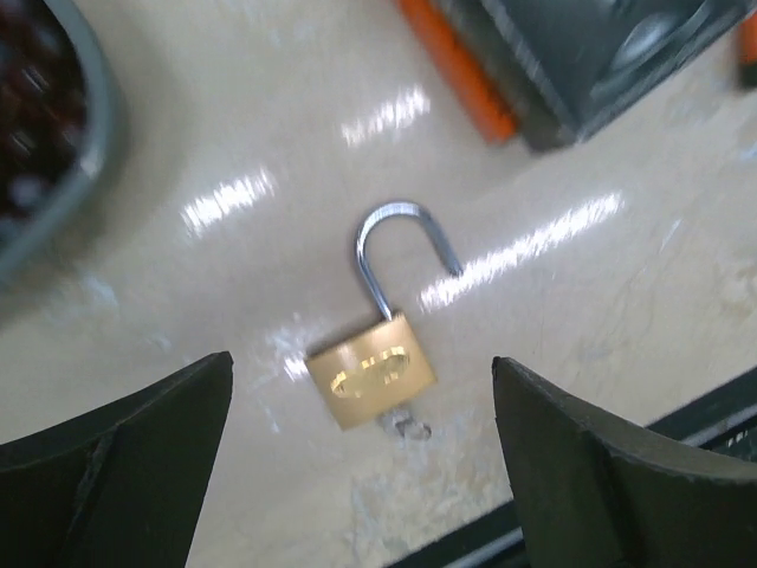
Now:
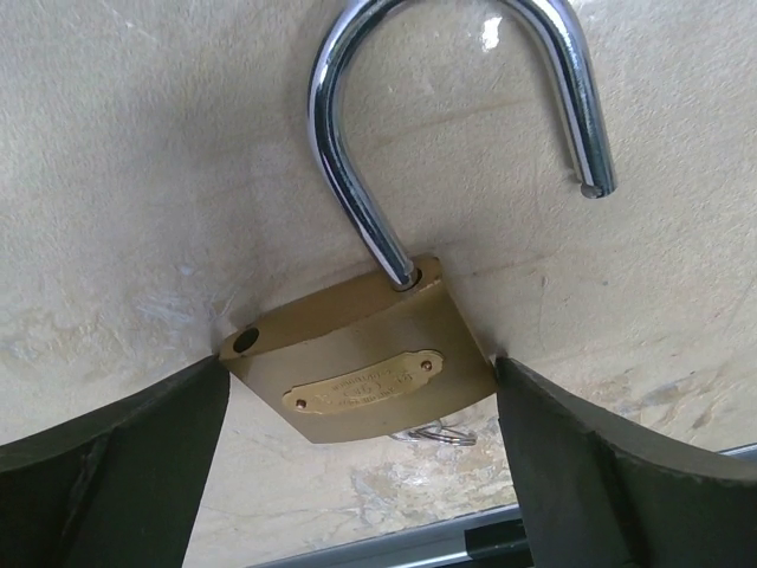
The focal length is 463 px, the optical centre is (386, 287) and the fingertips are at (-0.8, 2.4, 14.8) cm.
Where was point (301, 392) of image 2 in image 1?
[341, 378]
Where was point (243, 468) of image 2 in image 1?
[281, 480]
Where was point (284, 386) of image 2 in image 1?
[333, 375]
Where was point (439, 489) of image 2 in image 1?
[408, 506]
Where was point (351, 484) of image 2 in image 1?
[350, 499]
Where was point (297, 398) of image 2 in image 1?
[338, 383]
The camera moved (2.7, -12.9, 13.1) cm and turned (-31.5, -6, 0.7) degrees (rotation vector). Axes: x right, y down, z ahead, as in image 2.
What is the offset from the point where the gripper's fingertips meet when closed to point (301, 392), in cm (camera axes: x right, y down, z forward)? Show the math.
Match in image 1: (341, 378)
Lens distortion: small
With the camera's turn undone = (341, 378) rotated by (31.5, 6, -0.7) degrees = (389, 115)
Disparity in y = 115 - 392 = -277 px
Pixels from centre = 115 - 287 = -172 px
Depth = (focal length · move down - pixels from centre · move ahead) / disparity = (463 · (-12.9) - (-172) · 13.1) / (-277) = (-5972.7 - (-2253.2)) / (-277) = -3719.5 / (-277) = 13.4 cm
Right of the camera = (x - centre x) · depth / focal length = (301 - 386) · 13.4 / 463 = -2.5 cm
Down from the camera = (y - centre y) · depth / focal length = (392 - 287) · 13.4 / 463 = 3.0 cm
From the fingertips = (right, down, depth) - fingertips = (-2.5, 3.0, 13.4) - (-0.8, 2.4, 14.8) = (-1.7, 0.6, -1.4) cm
Is that point where the fingertips would close? yes
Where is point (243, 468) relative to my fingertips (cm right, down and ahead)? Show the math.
Match in image 1: (281, 480)
Lens distortion: small
With the camera's turn undone = (281, 480) rotated by (31.5, 6, -0.7) degrees = (338, 214)
Disparity in y = 214 - 468 = -254 px
Pixels from centre = 214 - 287 = -73 px
Depth = (focal length · move down - pixels from centre · move ahead) / disparity = (463 · (-12.9) - (-73) · 13.1) / (-254) = (-5972.7 - (-956.3)) / (-254) = -5016.4 / (-254) = 19.7 cm
Right of the camera = (x - centre x) · depth / focal length = (243 - 386) · 19.7 / 463 = -6.1 cm
Down from the camera = (y - centre y) · depth / focal length = (468 - 287) · 19.7 / 463 = 7.7 cm
From the fingertips = (right, down, depth) - fingertips = (-6.1, 7.7, 19.7) - (-0.8, 2.4, 14.8) = (-5.3, 5.3, 4.9) cm
Is that point where the fingertips would close? no
